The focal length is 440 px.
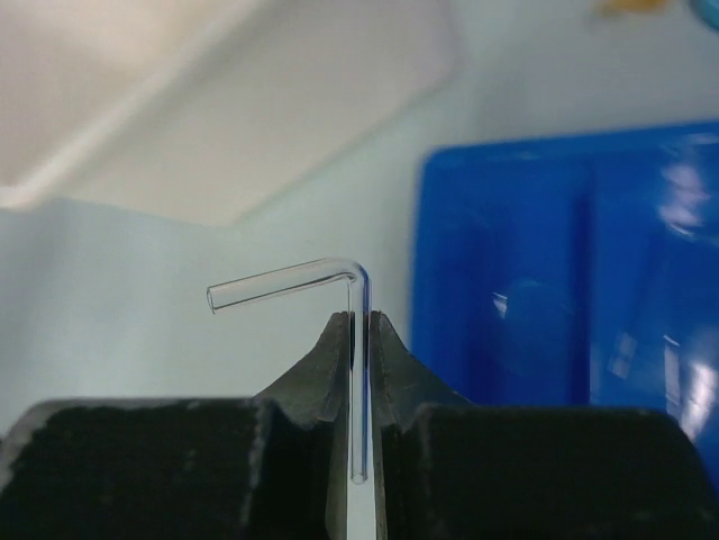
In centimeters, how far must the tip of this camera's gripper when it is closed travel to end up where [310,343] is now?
21.8

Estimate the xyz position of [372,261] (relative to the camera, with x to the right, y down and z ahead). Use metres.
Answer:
(0.006, -0.009, 0.347)

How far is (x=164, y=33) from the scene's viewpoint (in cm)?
41.8

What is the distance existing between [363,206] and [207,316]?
0.184m

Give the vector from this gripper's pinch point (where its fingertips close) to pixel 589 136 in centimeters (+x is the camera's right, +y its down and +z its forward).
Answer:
(11.0, -8.3, 6.2)

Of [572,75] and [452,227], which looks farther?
[572,75]

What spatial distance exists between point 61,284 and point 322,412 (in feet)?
1.885

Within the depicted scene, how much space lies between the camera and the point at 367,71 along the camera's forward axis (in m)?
0.287

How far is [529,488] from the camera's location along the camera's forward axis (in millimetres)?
30

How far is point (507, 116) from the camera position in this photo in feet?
1.038

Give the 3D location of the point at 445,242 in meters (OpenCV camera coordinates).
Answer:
(0.048, -0.018, 0.260)

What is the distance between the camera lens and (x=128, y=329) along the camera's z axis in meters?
0.458

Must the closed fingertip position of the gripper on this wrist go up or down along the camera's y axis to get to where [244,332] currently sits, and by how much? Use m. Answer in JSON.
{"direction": "down", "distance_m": 0.036}

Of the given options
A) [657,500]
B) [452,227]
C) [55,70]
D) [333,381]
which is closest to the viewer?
[657,500]

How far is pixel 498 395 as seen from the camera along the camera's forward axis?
0.288 m

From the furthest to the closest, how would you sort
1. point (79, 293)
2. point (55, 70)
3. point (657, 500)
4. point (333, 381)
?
1. point (79, 293)
2. point (55, 70)
3. point (333, 381)
4. point (657, 500)

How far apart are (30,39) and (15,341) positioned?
0.378 m

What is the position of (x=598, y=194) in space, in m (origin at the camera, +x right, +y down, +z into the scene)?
(0.142, -0.048, 0.265)

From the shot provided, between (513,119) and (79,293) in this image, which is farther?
(79,293)

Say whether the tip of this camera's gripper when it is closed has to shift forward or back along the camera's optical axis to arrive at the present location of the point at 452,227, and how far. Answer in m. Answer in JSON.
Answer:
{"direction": "forward", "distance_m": 0.122}

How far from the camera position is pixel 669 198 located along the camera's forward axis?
25.6 centimetres

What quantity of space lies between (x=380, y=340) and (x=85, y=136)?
0.216 metres

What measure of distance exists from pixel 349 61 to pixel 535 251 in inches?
6.68

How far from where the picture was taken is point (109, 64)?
1.333ft

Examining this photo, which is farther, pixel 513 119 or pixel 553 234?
pixel 513 119

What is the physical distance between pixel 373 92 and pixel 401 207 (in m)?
0.086

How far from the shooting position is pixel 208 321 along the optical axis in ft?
1.350
